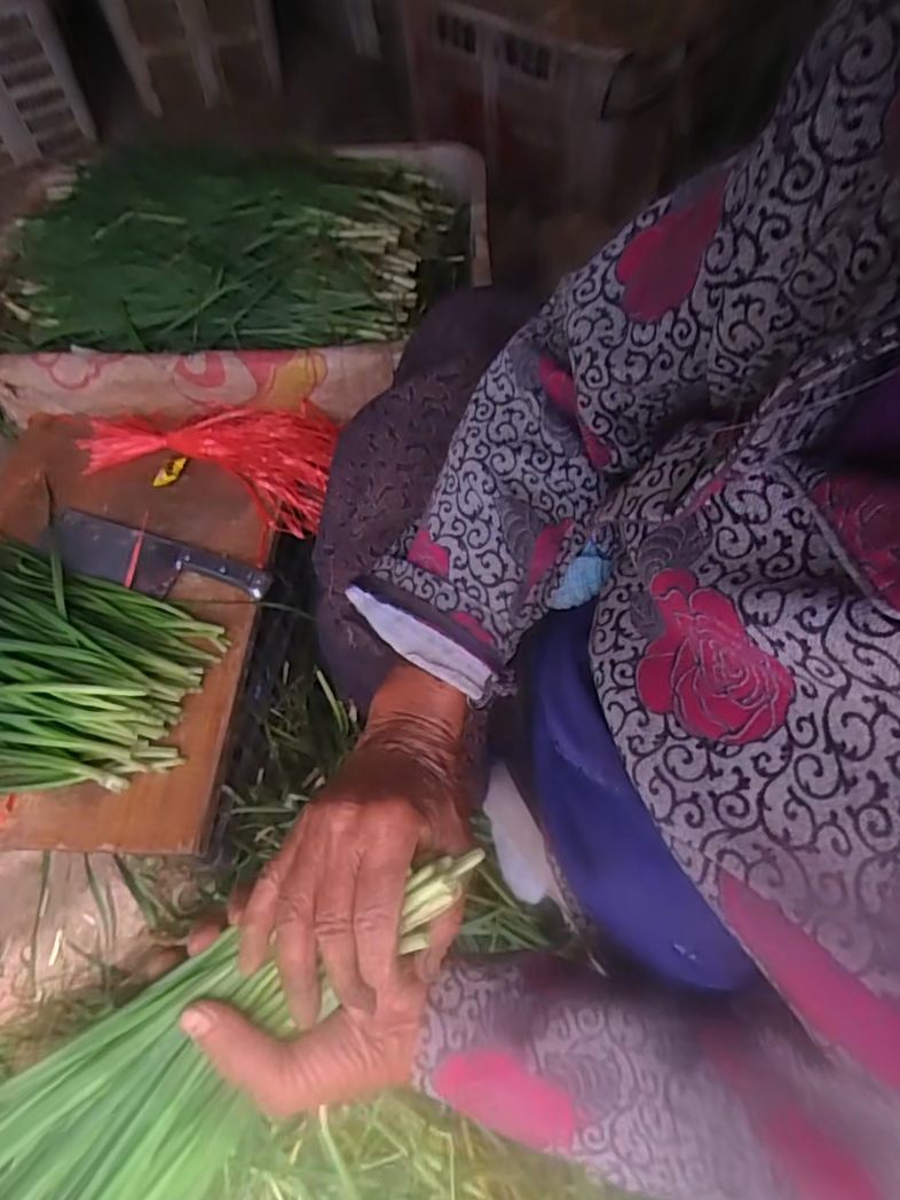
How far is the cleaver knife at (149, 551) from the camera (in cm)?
69.7
